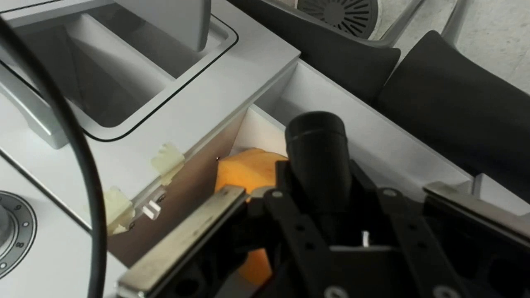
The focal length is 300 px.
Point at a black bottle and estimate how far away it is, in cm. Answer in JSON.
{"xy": [317, 145], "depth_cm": 14.5}
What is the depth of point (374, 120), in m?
0.375
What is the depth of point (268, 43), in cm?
37.0
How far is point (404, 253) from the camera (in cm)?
8.4
